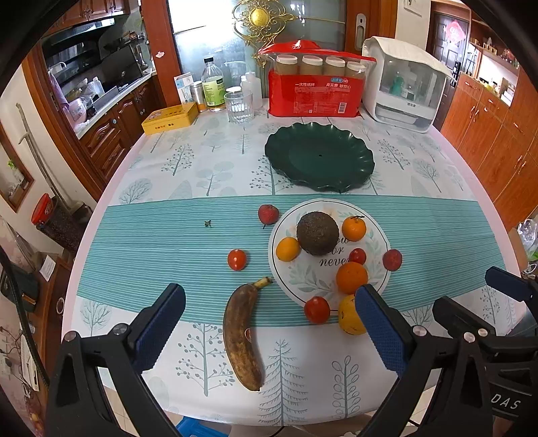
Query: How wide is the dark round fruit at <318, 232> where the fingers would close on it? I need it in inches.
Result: Looks like 2.4 inches.
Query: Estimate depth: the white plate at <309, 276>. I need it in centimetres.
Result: About 29.1 centimetres from the camera.
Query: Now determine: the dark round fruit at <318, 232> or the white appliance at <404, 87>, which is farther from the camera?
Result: The white appliance sits farther back.
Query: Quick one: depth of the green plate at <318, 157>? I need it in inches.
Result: It's roughly 16.9 inches from the lens.
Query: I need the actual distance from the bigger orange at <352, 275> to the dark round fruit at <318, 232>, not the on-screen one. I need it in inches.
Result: Roughly 2.9 inches.
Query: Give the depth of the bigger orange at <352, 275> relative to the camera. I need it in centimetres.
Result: About 25.2 centimetres.
